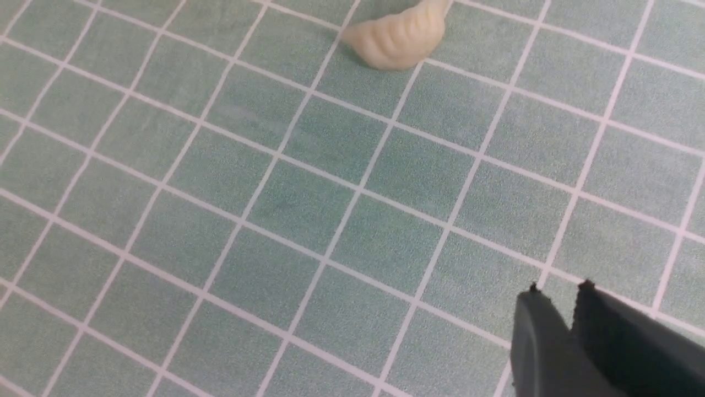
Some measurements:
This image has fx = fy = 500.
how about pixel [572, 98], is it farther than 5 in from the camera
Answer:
Yes
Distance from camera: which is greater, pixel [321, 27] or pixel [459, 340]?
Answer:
Pixel [321, 27]
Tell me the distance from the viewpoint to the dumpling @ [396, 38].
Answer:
10.2 in
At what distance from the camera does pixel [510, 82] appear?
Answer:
10.7 in
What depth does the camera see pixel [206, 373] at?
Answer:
9.7 in
